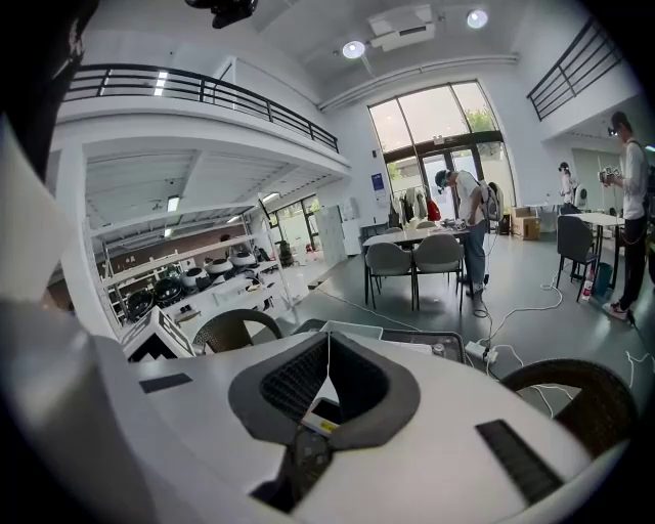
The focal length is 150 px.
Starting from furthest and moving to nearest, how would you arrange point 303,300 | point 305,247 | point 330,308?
point 305,247
point 303,300
point 330,308

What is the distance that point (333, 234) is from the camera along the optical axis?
4886 millimetres

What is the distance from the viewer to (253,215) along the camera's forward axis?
19.217ft

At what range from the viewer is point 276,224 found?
19.573ft

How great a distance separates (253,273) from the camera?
1802mm

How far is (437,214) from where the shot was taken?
3.426 m

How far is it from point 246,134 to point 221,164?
999 mm

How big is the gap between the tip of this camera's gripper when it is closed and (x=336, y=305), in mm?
2039

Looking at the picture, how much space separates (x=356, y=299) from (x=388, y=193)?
338.2 cm

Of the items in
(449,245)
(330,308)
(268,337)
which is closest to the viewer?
(449,245)

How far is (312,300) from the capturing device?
2.411 m

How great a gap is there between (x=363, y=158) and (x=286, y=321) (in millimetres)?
4695

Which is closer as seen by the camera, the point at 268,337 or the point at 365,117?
the point at 268,337

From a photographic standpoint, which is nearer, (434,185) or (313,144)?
(313,144)

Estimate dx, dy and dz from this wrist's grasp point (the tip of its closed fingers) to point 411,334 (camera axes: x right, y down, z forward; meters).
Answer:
(0.296, 0.214, 0.362)

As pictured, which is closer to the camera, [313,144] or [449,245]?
[449,245]

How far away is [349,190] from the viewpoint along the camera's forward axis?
181.47 inches

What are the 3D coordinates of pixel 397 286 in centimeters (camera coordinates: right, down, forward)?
(100.6, 42.0, 213.5)

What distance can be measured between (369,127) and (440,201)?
2.974 m

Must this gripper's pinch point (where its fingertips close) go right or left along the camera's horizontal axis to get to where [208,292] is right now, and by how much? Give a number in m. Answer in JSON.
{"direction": "left", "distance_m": 1.250}

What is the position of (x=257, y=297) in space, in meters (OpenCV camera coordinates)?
(-0.958, 0.537, 1.938)

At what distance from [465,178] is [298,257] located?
209.94 inches

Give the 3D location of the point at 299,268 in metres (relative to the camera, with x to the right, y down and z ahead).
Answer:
(-1.008, 0.386, 5.235)

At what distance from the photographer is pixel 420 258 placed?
1.327m

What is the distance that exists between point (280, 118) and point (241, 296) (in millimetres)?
3540

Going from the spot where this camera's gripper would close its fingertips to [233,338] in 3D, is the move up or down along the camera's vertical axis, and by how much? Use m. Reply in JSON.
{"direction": "down", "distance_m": 0.500}

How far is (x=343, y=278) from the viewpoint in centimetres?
301.4
